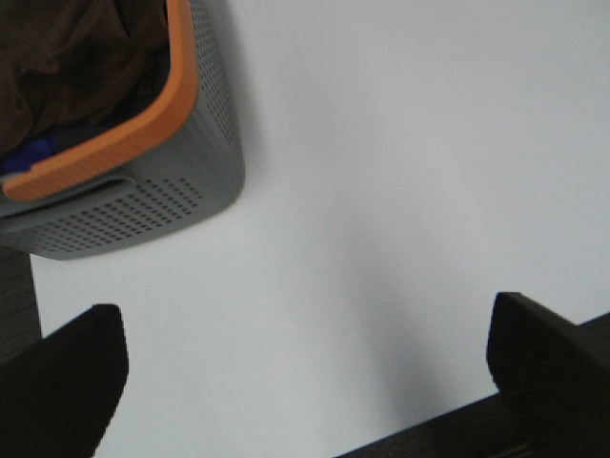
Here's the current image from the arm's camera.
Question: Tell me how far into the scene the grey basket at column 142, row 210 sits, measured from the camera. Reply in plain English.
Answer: The grey basket at column 142, row 210 lies at roughly 40.9 cm from the camera.

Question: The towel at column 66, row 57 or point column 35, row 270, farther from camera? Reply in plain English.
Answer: As for the towel at column 66, row 57 and point column 35, row 270, the farther away is point column 35, row 270.

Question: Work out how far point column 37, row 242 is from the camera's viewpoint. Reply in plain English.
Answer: The range from the camera to point column 37, row 242 is 42.2 cm.

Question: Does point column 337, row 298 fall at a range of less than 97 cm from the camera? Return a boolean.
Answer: true

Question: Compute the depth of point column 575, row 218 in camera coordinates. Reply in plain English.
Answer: Point column 575, row 218 appears at a camera distance of 42.5 cm.

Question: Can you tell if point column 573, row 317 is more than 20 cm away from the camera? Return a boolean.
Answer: true

